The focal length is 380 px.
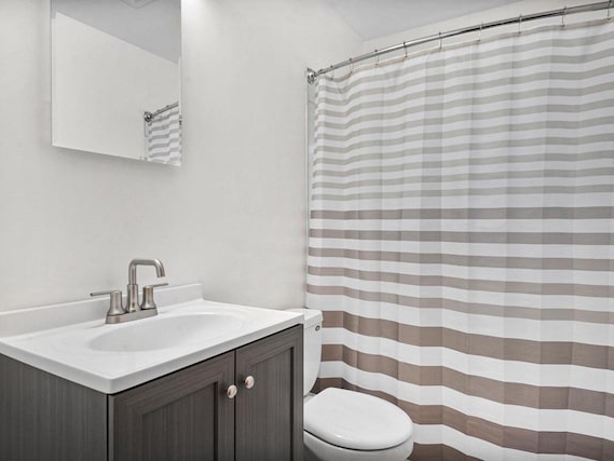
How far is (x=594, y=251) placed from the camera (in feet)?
4.42

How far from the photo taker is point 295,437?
1179 millimetres

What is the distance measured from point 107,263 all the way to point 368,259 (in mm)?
1109

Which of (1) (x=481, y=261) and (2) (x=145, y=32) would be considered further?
(1) (x=481, y=261)

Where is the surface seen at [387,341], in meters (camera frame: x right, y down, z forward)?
(0.38, 0.52, 1.76)

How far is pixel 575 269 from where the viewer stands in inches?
54.3

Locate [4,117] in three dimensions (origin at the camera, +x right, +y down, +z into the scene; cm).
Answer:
(-76, -29, 97)

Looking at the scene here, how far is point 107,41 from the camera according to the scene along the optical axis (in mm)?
1169

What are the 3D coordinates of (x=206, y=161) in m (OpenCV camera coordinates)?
(-0.39, -0.27, 1.49)

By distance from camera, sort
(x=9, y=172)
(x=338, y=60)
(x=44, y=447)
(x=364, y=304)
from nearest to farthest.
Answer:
(x=44, y=447) → (x=9, y=172) → (x=364, y=304) → (x=338, y=60)

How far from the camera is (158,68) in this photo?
1289 millimetres

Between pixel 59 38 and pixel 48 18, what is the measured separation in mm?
51

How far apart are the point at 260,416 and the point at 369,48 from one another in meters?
2.35

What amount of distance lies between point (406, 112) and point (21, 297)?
5.09 feet

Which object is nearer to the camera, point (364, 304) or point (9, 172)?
point (9, 172)

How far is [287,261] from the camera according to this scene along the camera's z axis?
1.91 metres

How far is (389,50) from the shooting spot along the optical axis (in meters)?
1.71

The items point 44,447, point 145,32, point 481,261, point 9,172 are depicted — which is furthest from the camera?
point 481,261

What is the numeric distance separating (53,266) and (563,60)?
1.85m

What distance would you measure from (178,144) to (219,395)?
86cm

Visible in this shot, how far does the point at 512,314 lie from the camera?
1475 millimetres

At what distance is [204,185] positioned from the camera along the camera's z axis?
58.2 inches

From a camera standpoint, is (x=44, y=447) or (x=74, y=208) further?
(x=74, y=208)
